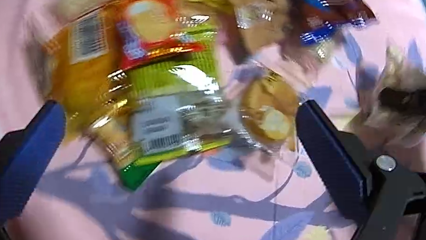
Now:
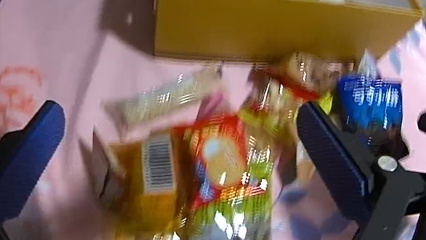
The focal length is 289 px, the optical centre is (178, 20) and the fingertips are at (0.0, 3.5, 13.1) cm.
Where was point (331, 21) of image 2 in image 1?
out of view
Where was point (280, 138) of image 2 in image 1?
[220, 9]
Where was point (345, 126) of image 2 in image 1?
out of view
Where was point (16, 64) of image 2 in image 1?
out of view
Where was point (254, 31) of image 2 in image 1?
out of view
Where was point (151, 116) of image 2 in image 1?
[87, 3]
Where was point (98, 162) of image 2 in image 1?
[37, 51]
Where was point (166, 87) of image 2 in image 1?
out of view
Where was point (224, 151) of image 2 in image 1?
[150, 11]
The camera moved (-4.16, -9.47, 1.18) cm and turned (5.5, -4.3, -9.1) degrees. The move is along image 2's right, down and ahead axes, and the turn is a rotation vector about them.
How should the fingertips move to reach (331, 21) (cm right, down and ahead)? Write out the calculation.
In image 1: out of view, so can't triangulate
Depth ≈ 26.5 cm
Right of the camera ≈ 15.6 cm
Down from the camera ≈ 0.1 cm
Offset = (right, down, depth) - fingertips = (15.6, 0.1, 26.5) - (0.0, 3.5, 13.1) = (15.6, -3.4, 13.4) cm
Would the fingertips close on that exact spot? no
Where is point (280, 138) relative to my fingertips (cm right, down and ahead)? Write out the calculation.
In image 1: (220, 9)
Lens distortion: too large to triangulate
Depth ≈ 25.8 cm
Right of the camera ≈ 10.1 cm
Down from the camera ≈ 11.8 cm
Offset = (right, down, depth) - fingertips = (10.1, 11.8, 25.8) - (0.0, 3.5, 13.1) = (10.1, 8.3, 12.7) cm
Would the fingertips close on that exact spot? no
